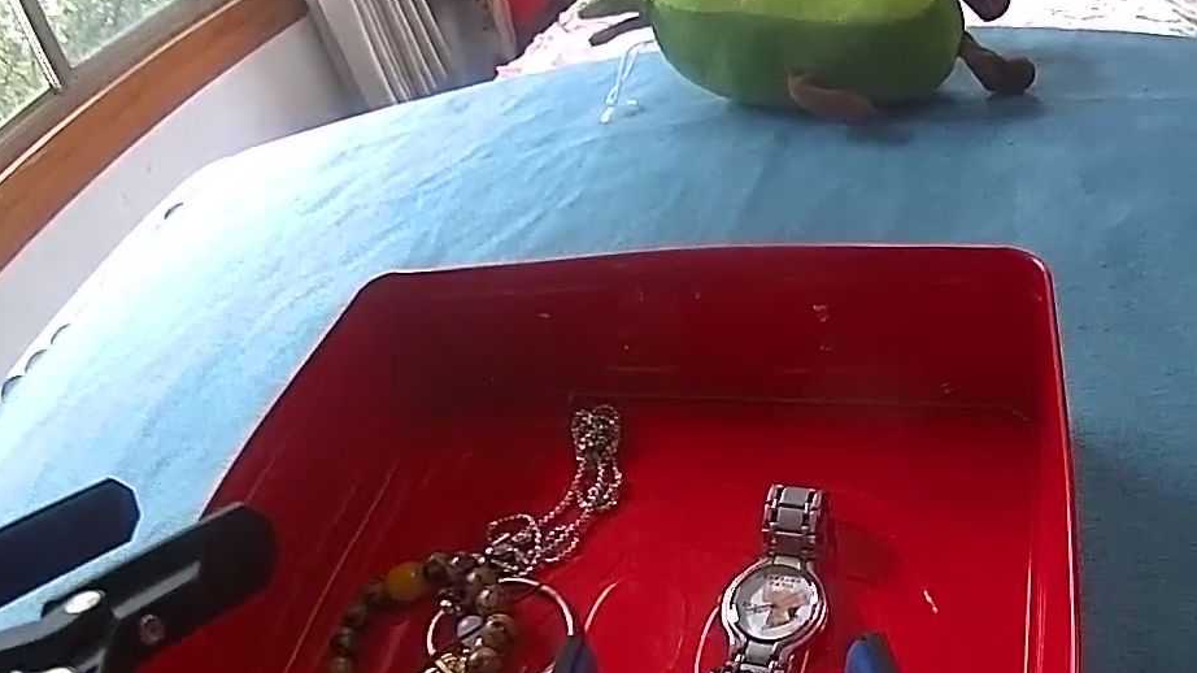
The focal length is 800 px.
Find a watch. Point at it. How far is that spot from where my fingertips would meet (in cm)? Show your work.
Where the fingertips would meet: at (726, 671), depth ≈ 12.9 cm
Watch: at (775, 606), depth ≈ 22.3 cm
Forward = object depth - fingertip depth = 22.3 - 12.9 = 9.4 cm
Right of the fingertips ≈ 1.5 cm
Down from the fingertips ≈ 0.7 cm
Straight-line distance = sqrt(forward^2 + right^2 + down^2) = sqrt(9.4^2 + 1.5^2 + 0.7^2) = 9.5 cm
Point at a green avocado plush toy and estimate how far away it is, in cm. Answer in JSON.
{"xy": [834, 25], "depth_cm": 37.4}
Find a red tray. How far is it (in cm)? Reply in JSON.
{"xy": [891, 377], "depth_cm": 25.9}
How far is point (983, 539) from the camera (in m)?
0.23
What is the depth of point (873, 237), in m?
0.34
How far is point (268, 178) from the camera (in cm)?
62.0
